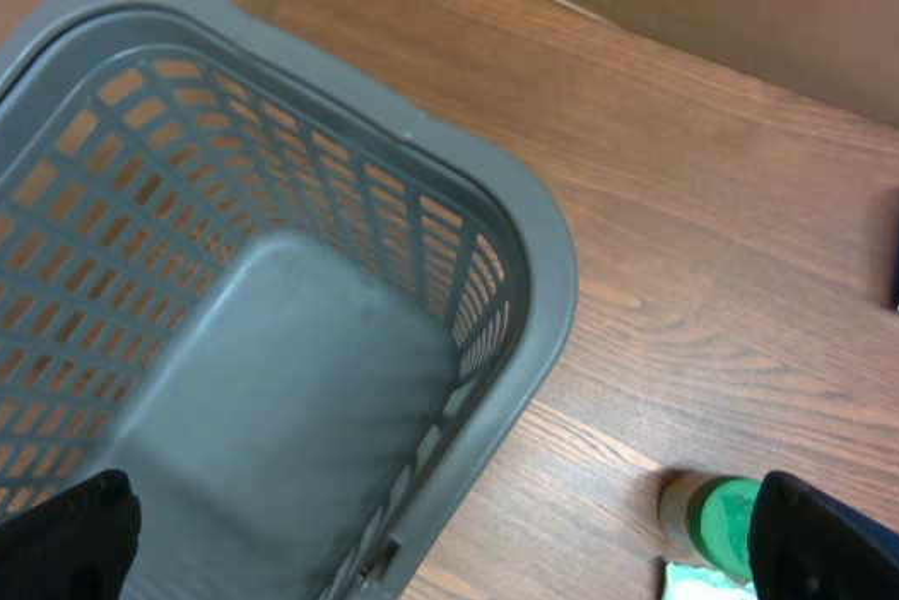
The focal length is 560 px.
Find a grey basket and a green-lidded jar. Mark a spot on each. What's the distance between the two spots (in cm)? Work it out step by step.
Grey basket: at (223, 279), depth: about 50.4 cm
Green-lidded jar: at (706, 506), depth: about 37.6 cm
Gap in the image plane: about 40.7 cm
Depth gap = 50.4 - 37.6 = 12.8 cm
Total distance = sqrt(gap in the image plane^2 + depth gap^2) = sqrt(40.7^2 + 12.8^2) = 42.7 cm
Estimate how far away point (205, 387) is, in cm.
48.9
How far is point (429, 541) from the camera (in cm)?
20.8
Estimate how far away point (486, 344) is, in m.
0.340
